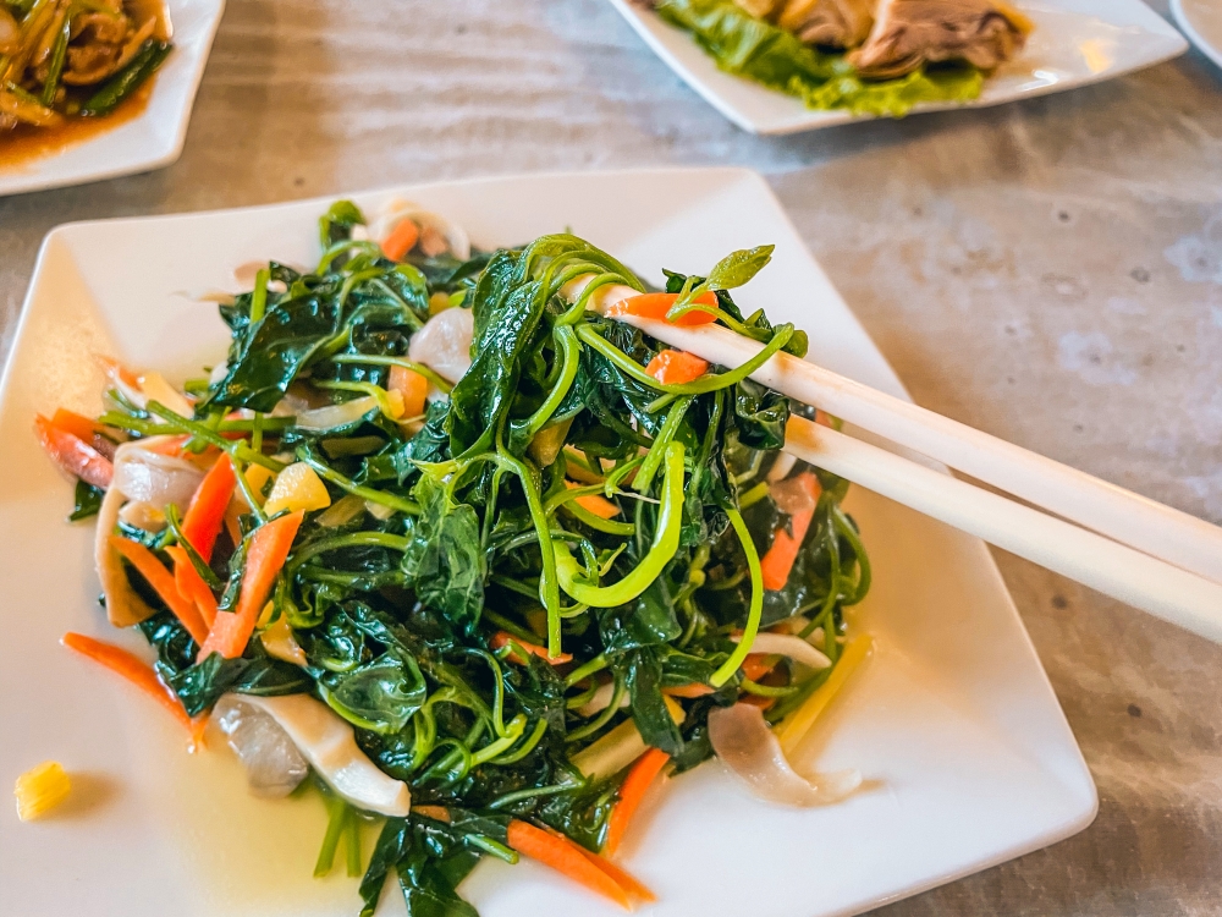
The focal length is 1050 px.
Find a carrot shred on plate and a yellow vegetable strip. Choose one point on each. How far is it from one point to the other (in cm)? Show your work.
Carrot shred on plate: pixel (253, 586), depth: about 23.2 cm
Yellow vegetable strip: pixel (824, 693), depth: about 25.3 cm
Difference across the image: about 13.4 cm
Depth difference = 25.3 - 23.2 = 2.1 cm
Straight-line distance = sqrt(difference across the image^2 + depth difference^2) = sqrt(13.4^2 + 2.1^2) = 13.6 cm
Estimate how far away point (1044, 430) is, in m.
0.34
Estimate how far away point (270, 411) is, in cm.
26.1
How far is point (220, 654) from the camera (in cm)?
23.2
